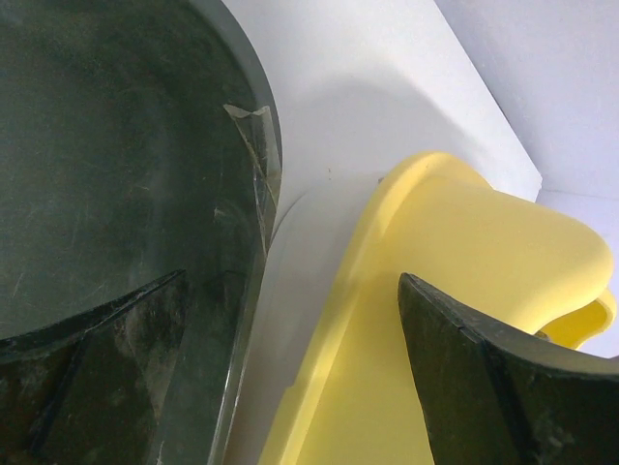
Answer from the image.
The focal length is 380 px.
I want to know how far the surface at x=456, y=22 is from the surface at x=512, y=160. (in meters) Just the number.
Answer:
0.250
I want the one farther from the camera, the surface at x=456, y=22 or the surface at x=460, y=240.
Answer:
surface at x=456, y=22
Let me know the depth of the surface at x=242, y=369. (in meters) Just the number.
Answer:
0.150
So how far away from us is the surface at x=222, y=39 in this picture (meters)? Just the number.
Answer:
0.107
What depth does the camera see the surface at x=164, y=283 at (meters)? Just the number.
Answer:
0.119
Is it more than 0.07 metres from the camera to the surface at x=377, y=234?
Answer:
yes
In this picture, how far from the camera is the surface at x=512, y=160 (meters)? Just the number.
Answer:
0.517
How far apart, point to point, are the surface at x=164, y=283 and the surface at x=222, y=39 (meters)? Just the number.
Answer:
0.075
